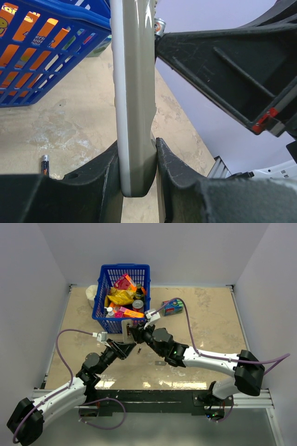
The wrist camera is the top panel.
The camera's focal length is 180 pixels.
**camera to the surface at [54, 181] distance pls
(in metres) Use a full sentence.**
The surface at [54, 181] has a depth from the camera of 0.040 m.

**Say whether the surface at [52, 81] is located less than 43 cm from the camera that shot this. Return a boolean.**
true

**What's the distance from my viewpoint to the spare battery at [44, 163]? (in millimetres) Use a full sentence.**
The spare battery at [44, 163] sits 256 mm from the camera.

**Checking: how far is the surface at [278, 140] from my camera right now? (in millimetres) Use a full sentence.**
Measured from the camera, the surface at [278, 140] is 666 mm away.

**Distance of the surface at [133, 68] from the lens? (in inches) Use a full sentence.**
The surface at [133, 68] is at a depth of 3.5 in.

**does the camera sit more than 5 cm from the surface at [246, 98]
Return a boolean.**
true

